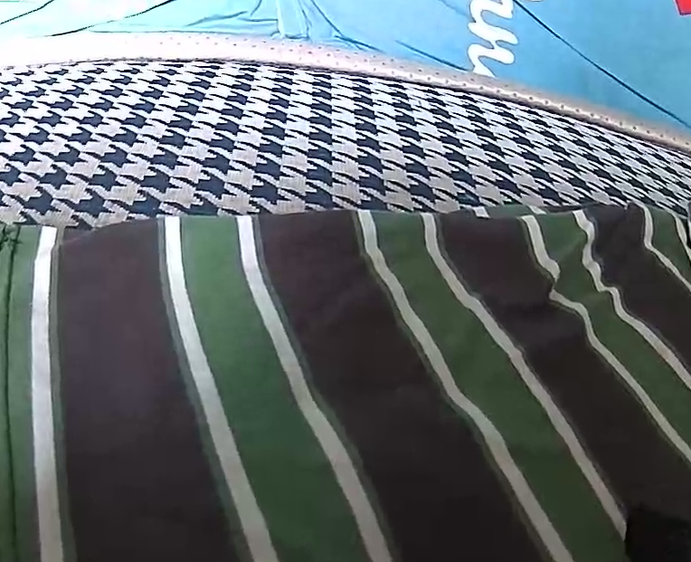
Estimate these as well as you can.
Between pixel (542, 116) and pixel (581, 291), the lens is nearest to pixel (581, 291).
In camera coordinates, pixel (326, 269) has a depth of 0.25 m.
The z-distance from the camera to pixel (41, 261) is 0.23 m.
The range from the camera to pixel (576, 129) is 0.46 m.
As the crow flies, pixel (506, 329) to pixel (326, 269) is 0.07 m.
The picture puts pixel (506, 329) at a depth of 0.24 m.
